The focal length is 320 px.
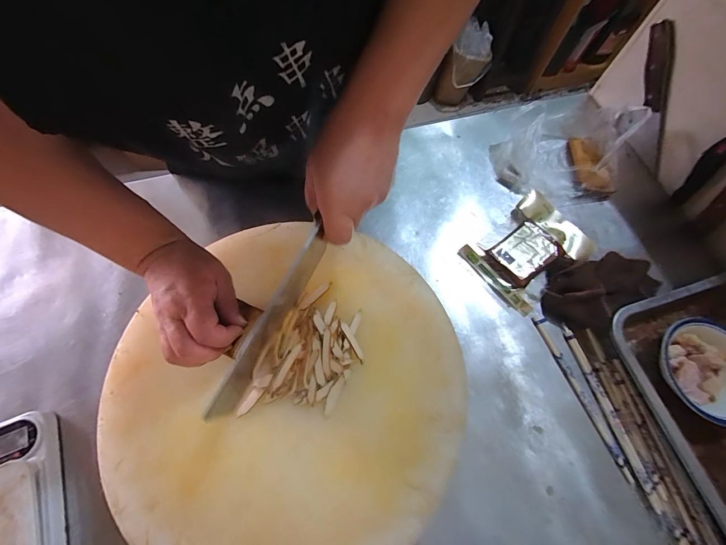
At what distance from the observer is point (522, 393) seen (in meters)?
0.424

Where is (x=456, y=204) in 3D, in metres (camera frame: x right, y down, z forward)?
(0.159, -0.116, 0.544)

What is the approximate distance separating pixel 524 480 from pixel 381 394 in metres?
0.208

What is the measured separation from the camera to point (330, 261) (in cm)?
42.3

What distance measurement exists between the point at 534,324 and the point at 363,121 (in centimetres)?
37.2

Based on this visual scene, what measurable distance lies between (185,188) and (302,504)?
497 mm

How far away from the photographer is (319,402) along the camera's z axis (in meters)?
0.355

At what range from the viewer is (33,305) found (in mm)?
449

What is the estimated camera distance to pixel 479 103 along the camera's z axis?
1719mm

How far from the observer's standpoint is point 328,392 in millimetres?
354

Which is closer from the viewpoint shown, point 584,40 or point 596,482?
point 596,482

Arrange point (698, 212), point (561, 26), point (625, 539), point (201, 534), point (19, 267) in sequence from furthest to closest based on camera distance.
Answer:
point (561, 26) → point (698, 212) → point (19, 267) → point (625, 539) → point (201, 534)

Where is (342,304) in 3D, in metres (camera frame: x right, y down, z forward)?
(-0.027, 0.041, 0.403)

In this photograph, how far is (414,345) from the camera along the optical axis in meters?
0.387

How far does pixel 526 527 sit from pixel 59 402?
586mm

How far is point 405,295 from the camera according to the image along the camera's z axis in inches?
16.04

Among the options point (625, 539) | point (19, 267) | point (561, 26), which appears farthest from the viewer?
point (561, 26)

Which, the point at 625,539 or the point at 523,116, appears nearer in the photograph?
the point at 625,539

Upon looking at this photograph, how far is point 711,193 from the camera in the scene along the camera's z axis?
19.59 inches

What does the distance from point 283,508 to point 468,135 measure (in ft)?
2.068

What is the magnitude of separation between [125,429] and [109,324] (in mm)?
169

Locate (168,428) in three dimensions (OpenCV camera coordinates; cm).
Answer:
(-21.2, 17.1, 34.7)

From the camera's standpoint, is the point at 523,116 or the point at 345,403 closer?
the point at 345,403
